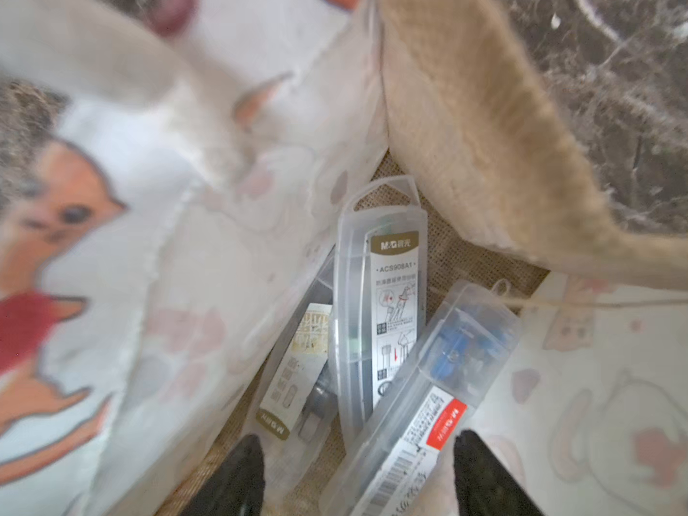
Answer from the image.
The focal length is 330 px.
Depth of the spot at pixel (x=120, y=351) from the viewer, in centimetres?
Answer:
7.5
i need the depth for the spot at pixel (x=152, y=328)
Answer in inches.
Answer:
3.2
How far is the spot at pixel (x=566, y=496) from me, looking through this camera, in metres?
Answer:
0.093
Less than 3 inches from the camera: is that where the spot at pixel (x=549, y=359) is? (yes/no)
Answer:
No
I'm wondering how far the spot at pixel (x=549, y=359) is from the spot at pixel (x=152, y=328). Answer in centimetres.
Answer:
14.6
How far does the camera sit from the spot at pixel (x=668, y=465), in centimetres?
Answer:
7.2
